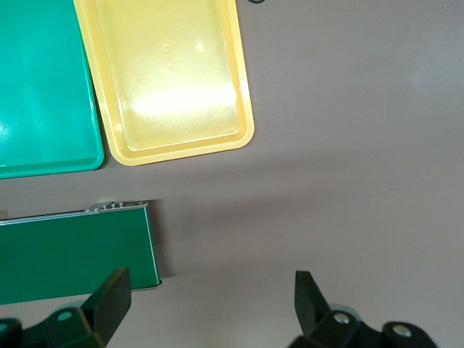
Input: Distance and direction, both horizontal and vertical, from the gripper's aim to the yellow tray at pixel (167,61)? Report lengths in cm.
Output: left 10.7, up 22.5
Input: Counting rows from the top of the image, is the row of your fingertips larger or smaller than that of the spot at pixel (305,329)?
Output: smaller
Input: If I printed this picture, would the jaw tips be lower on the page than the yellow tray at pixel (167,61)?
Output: yes
